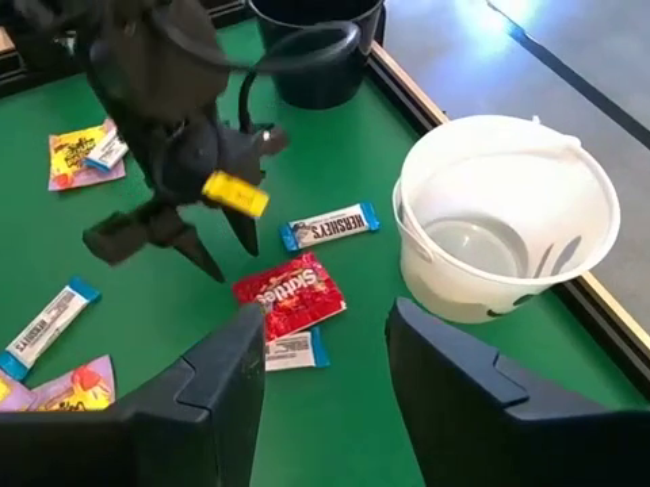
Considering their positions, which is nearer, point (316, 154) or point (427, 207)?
point (427, 207)

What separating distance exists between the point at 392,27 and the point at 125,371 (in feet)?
7.036

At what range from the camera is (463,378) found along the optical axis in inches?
2.75

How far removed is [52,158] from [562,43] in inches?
87.39

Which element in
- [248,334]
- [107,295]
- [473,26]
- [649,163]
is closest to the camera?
[248,334]

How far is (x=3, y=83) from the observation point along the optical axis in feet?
1.710

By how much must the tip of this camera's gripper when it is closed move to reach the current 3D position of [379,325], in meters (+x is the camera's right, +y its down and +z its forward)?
(0.045, 0.053, 0.277)

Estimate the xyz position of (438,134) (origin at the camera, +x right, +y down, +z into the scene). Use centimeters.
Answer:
(8.6, -8.4, 34.7)

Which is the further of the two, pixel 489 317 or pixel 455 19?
pixel 455 19

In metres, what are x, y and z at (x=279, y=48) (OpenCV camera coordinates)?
(-0.047, -0.198, 0.443)

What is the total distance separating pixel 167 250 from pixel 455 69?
1.845m

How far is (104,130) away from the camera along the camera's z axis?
19.05 inches

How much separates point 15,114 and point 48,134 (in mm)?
66

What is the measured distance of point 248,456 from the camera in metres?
0.082

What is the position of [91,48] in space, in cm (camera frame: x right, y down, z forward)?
(-13.8, -11.5, 24.6)

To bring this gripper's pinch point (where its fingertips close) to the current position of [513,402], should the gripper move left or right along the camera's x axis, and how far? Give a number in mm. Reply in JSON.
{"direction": "right", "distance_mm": 24}

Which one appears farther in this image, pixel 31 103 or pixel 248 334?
pixel 31 103

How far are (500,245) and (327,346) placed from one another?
0.190 m

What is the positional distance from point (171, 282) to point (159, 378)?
1.180ft

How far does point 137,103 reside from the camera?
0.226m

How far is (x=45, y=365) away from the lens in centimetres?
35.6

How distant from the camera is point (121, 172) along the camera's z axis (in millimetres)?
463

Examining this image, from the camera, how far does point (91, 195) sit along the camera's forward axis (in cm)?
45.2

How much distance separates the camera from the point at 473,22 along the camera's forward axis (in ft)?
6.972

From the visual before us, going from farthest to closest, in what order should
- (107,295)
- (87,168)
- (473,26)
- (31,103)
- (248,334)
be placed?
(473,26) > (31,103) > (87,168) > (107,295) > (248,334)

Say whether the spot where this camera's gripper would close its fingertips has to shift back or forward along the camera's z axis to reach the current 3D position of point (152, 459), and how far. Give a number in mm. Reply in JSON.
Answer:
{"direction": "back", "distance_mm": 74}

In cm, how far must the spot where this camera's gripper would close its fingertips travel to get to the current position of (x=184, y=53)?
18.5
